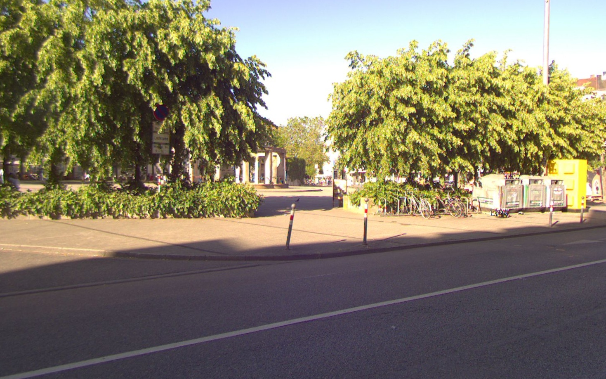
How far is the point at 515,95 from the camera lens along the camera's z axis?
58.7 ft

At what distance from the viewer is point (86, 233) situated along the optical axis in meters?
10.0

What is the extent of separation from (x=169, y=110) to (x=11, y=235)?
218 inches

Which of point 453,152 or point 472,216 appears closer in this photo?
point 472,216

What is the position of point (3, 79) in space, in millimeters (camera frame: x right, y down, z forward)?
(-8561, -3033, 11660)

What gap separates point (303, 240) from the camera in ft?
32.1

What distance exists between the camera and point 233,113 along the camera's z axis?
14.3 metres

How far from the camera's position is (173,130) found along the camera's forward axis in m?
14.5

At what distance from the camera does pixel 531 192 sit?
17.7 m

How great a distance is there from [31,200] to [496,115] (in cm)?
1755

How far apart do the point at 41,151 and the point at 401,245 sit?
34.6ft

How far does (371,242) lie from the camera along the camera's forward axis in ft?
31.0

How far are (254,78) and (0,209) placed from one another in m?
8.98

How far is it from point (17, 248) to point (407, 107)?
12.3 meters

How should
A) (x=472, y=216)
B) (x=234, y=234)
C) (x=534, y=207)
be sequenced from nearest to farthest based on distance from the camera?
(x=234, y=234), (x=472, y=216), (x=534, y=207)

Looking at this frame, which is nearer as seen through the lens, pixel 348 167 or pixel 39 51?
pixel 39 51

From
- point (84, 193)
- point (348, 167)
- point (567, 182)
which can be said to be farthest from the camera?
point (567, 182)

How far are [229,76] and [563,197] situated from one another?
1666cm

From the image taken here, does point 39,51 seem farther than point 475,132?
No

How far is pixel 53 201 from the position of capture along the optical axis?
1268 cm

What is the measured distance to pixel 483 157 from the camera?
1857cm

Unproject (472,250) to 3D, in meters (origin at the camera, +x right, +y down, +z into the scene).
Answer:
(3.61, 1.25, 8.62)

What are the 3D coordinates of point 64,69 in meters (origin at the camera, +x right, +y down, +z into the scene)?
(-6.77, -3.29, 11.55)
